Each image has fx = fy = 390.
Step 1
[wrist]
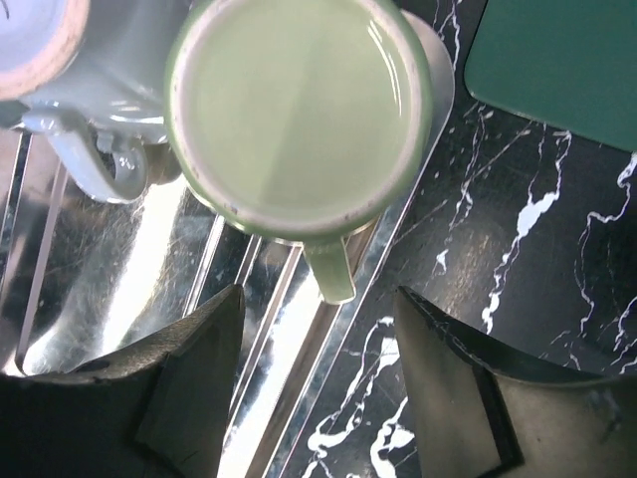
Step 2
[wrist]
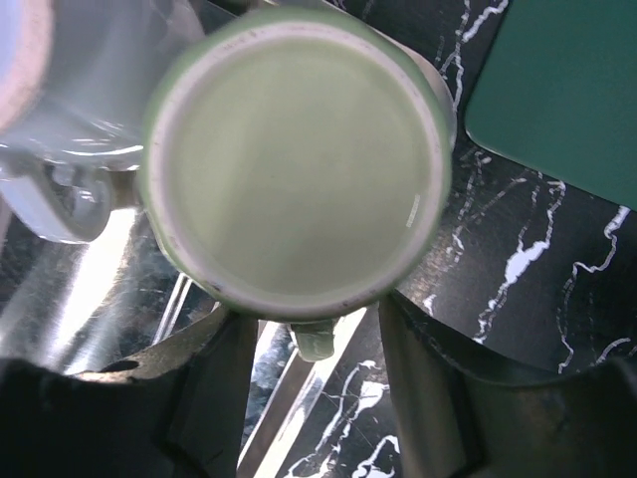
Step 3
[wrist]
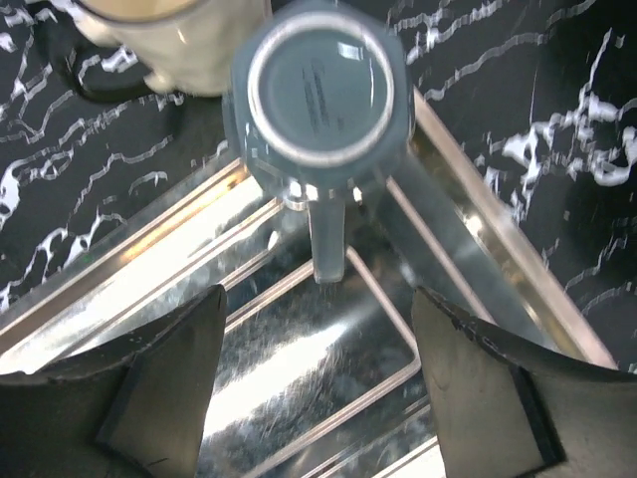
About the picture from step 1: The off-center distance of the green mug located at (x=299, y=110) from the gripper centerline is 5 millimeters left.
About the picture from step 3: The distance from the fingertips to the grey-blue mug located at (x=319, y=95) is 71 millimeters.
